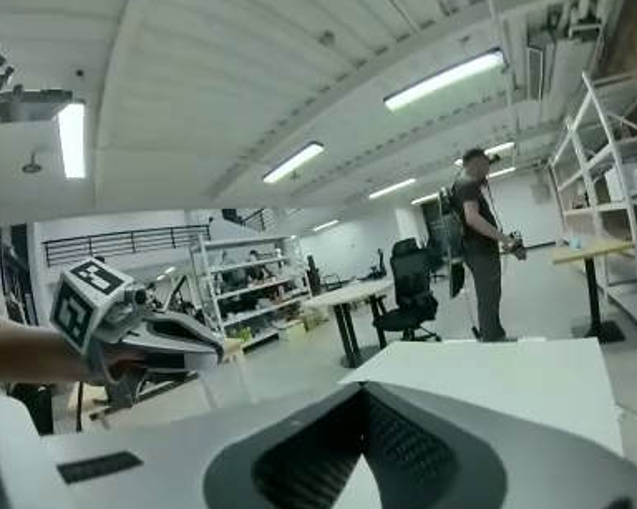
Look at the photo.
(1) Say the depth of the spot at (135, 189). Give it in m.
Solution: 3.476 m, roughly.
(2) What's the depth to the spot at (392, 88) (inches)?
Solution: Somewhere near 100.1 in.
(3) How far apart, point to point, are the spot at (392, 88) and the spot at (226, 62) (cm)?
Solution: approx 180.5 cm
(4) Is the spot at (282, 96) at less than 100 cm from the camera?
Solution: No.
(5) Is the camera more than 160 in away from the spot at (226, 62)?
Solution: No.
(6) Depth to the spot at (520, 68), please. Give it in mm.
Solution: Looks like 2049 mm.
